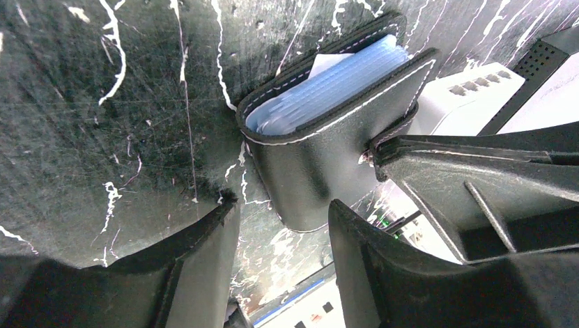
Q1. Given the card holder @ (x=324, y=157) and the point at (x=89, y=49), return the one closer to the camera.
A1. point at (x=89, y=49)

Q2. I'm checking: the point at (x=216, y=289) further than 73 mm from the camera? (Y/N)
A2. Y.

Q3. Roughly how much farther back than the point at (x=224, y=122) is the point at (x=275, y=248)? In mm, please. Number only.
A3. 136

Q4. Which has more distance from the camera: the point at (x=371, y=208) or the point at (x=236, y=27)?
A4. point at (x=371, y=208)

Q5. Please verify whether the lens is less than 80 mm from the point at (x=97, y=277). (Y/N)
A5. Y.

